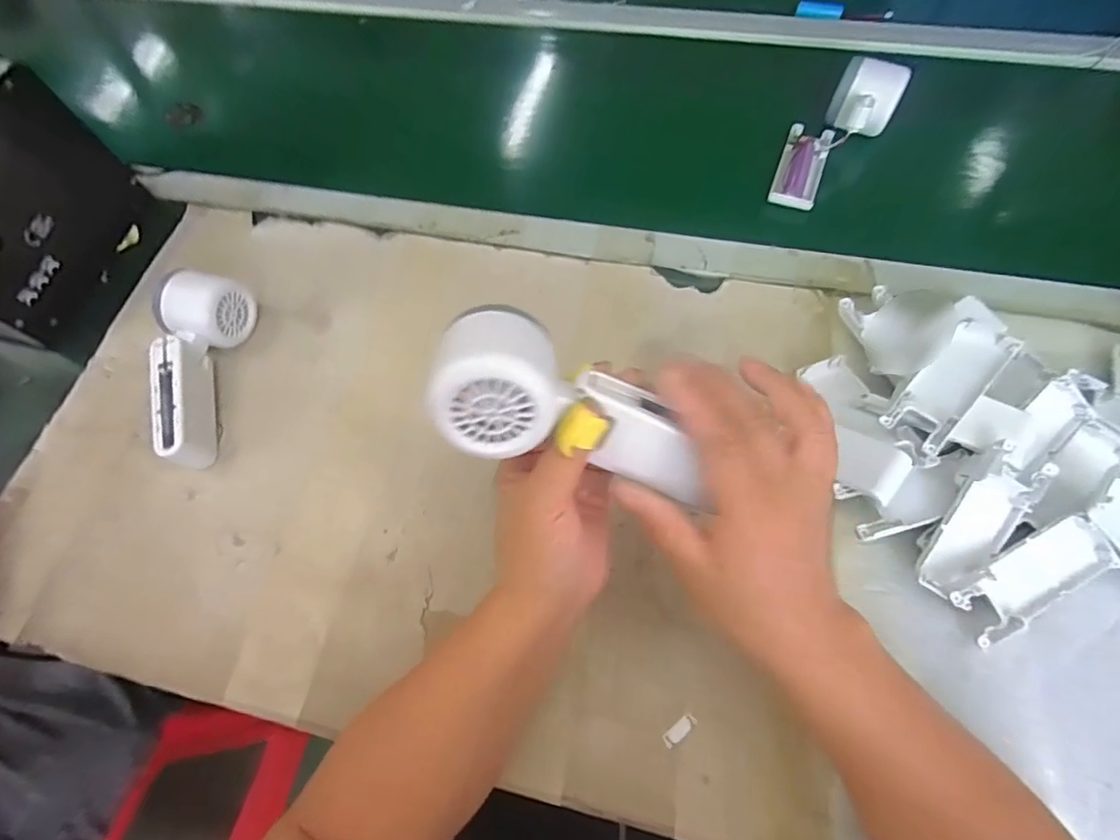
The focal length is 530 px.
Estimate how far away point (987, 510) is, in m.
0.33
